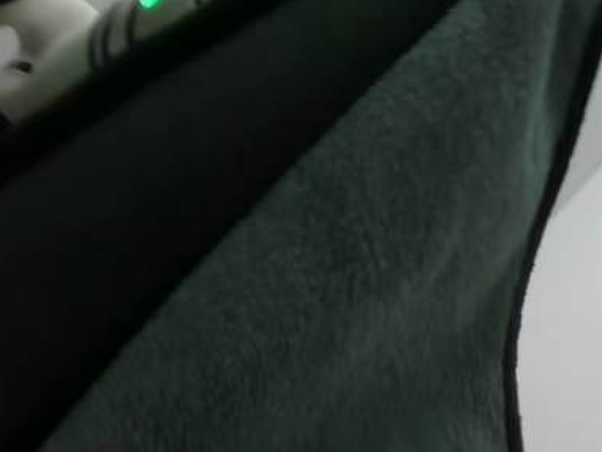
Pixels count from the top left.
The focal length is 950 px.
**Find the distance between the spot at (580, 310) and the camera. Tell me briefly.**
77.5 centimetres, roughly.

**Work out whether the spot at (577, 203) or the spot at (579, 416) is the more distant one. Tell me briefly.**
The spot at (577, 203) is further.

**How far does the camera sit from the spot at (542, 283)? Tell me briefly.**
It's 81.2 centimetres away.

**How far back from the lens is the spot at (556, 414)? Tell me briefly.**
72.4 centimetres, roughly.

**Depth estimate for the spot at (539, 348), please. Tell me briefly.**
The depth is 77.0 centimetres.

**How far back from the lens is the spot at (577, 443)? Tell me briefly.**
Its depth is about 70.1 centimetres.

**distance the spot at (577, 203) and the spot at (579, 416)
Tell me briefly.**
About 21.4 centimetres.

